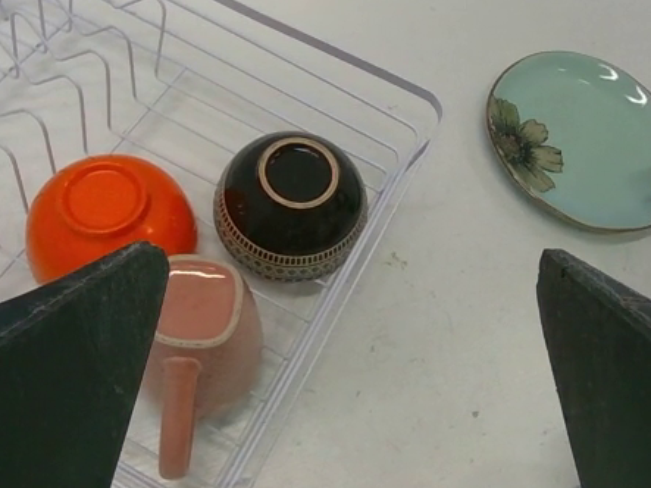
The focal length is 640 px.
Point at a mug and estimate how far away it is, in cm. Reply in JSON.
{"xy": [210, 340], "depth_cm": 31.8}
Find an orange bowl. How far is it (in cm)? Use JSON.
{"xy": [110, 202], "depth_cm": 39.1}
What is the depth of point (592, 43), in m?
0.683
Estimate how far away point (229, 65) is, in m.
0.573
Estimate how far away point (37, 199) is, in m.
0.395
